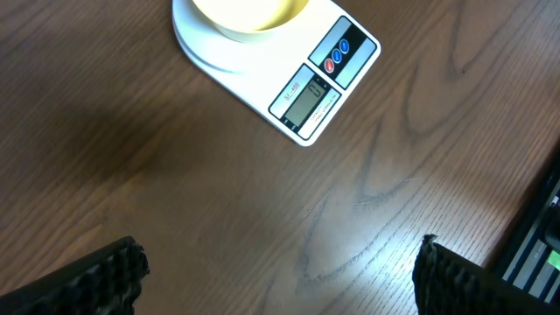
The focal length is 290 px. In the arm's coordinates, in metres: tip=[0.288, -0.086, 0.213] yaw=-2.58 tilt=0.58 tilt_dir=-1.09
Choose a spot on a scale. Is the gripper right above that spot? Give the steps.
Scale: at (292, 73)
Spot straight below the gripper: (270, 212)
Error right in the picture ≈ 0.020 m
Error up in the picture ≈ 0.149 m
Picture right, in the arm's axes = (cos(yaw), sin(yaw)) = (cos(-2.58), sin(-2.58)) = (-0.846, -0.533)
Picture up, in the arm's axes = (-sin(yaw), cos(yaw)) = (0.533, -0.846)
Move = error right · picture right + error up · picture up = 0.020 · (-0.846, -0.533) + 0.149 · (0.533, -0.846) = (0.062, -0.137) m
Goal = tip + move = (0.288, -0.086) + (0.062, -0.137) = (0.350, -0.223) m
Distance to move = √(0.062² + (-0.137)²) = 0.150 m
Lined up (within 0.02 m)? 0.150 ≥ 0.02, so no
